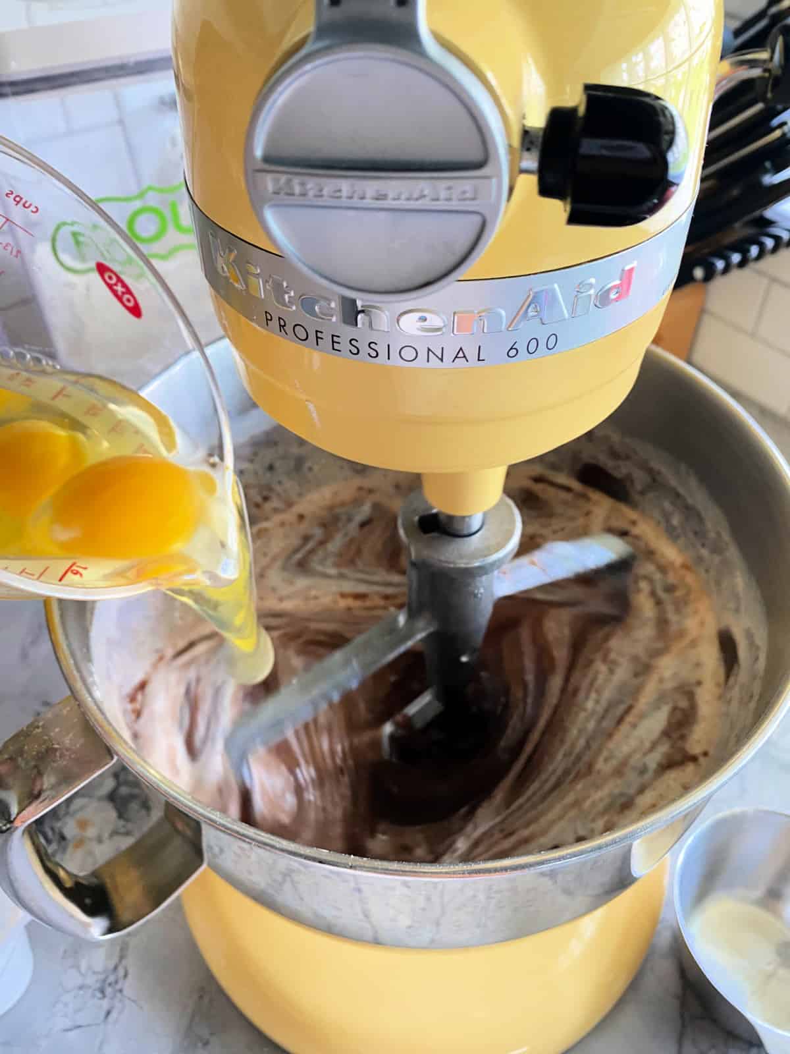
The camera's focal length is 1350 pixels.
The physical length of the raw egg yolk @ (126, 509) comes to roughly 4.5 centimeters.
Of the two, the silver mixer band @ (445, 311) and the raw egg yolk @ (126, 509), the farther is the raw egg yolk.
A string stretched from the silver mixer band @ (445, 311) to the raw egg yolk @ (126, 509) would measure 13.8 centimeters.
